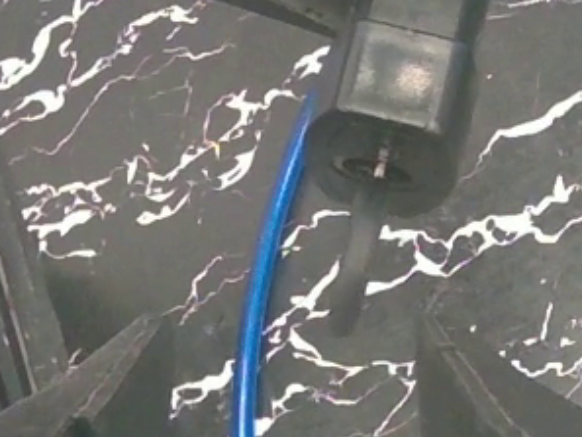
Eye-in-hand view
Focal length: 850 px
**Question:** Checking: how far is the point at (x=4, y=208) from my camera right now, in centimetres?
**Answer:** around 53.2 centimetres

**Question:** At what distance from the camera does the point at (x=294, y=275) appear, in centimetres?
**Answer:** around 43.9 centimetres

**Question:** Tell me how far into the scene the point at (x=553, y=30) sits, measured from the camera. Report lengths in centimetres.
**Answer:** around 42.2 centimetres

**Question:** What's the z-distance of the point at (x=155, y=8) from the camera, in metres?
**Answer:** around 0.532 metres

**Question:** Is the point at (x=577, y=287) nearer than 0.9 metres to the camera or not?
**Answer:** yes

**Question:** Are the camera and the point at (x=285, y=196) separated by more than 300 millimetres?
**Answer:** yes

